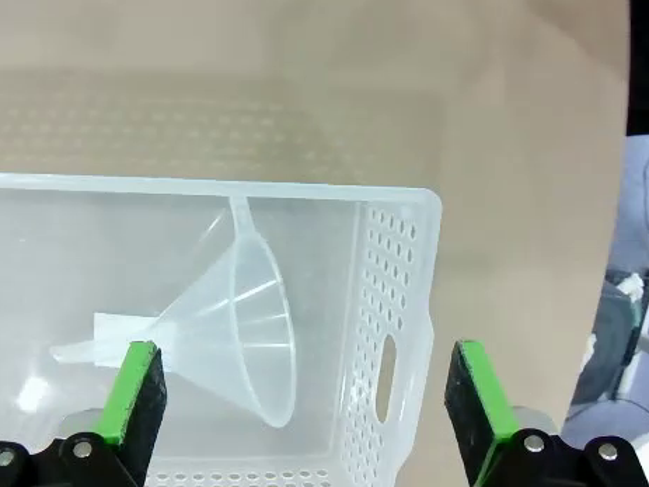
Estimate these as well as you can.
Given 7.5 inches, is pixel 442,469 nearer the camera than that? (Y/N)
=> N
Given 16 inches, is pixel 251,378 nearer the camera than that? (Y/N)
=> Y
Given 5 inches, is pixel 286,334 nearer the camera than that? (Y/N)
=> N
